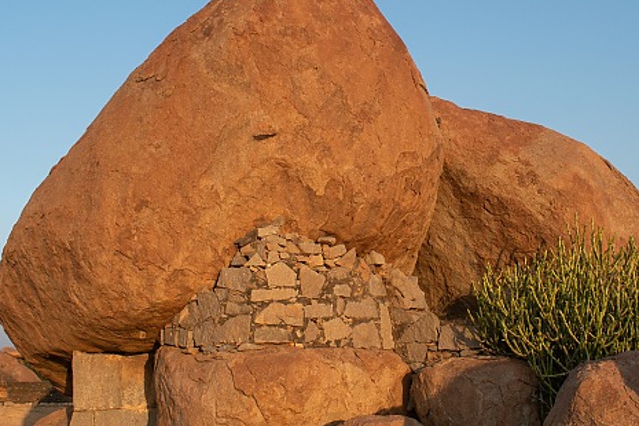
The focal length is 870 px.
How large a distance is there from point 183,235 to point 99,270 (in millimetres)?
825

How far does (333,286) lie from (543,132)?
11.7 ft

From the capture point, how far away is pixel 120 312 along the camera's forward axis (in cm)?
814

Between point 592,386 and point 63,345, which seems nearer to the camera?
point 592,386

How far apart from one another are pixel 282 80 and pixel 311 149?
0.70 metres

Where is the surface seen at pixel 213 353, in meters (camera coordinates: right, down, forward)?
(-0.93, 1.23, 7.77)

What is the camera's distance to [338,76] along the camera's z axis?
8.20 metres

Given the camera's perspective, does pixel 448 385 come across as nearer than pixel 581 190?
Yes

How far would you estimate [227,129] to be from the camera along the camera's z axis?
7.95 metres

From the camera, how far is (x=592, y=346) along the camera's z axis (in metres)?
7.24

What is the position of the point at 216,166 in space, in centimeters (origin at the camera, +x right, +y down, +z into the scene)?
(-94, -42, 792)

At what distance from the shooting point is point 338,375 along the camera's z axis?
7.51 m

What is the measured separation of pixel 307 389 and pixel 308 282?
106cm

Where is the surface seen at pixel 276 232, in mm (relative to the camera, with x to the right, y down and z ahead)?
(-393, 180, 8072)

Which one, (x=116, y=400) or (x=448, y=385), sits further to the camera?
(x=116, y=400)

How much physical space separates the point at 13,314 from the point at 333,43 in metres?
4.36

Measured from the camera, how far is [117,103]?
8.58 meters

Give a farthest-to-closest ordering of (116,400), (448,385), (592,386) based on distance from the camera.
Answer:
(116,400) → (448,385) → (592,386)

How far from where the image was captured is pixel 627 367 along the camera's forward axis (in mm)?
5645

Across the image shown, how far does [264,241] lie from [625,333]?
3.25m

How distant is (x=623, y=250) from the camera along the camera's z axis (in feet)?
27.2

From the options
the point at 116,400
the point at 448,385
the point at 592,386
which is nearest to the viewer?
the point at 592,386

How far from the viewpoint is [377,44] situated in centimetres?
861
